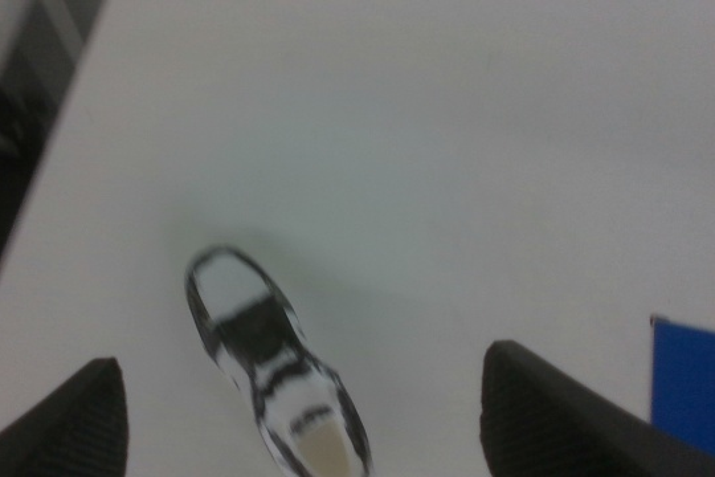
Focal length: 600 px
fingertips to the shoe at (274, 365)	18 cm
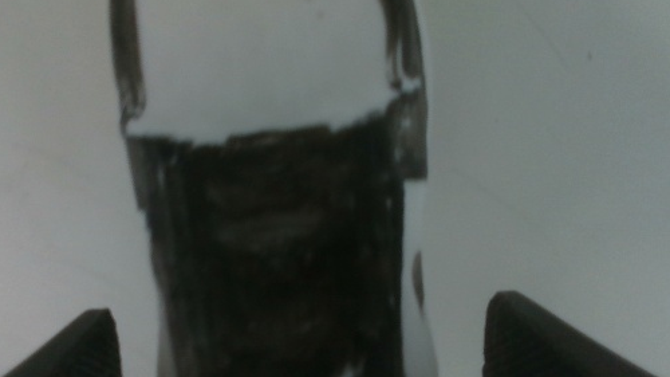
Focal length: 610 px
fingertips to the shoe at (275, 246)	4 cm
